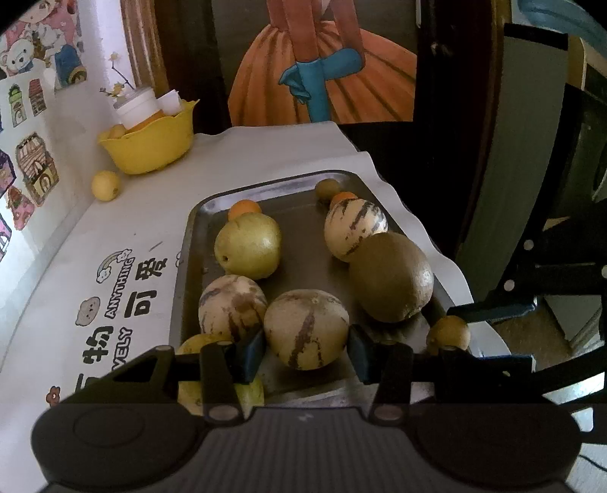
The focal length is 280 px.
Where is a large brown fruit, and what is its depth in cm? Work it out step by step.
Pixel: (390, 272)
Edge pixels: (373, 235), (408, 317)
Apparent span = sqrt((408 - 373)^2 + (317 - 235)^2) = 89 px
Real span ≈ 6.0 cm
Depth = focal length * real span / apparent span = 280 * 6.0 / 89 = 18.9 cm
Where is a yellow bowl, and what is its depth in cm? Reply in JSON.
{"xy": [146, 149], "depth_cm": 39.9}
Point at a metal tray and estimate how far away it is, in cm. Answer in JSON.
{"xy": [308, 264], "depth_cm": 24.6}
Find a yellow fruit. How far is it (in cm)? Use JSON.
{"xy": [106, 185], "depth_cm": 37.5}
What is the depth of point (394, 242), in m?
0.184
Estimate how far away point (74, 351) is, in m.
0.186
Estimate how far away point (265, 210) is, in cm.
31.4
